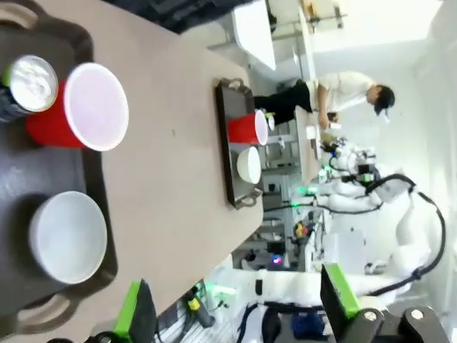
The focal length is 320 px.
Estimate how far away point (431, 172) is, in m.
3.990
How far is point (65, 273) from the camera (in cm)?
36.7
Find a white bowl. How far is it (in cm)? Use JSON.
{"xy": [68, 239], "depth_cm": 38.8}
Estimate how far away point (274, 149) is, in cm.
305.1
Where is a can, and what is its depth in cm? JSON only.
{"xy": [25, 91], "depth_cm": 24.3}
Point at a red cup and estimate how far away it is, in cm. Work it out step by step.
Location: (248, 129)
Opposite edges: (247, 114), (247, 143)
Size in pixels = 143 - 114 = 29 px
Actual size ≈ 8.9 cm
Depth = focal length · actual size / size in pixels = 320 · 8.9 / 29 = 98.2 cm
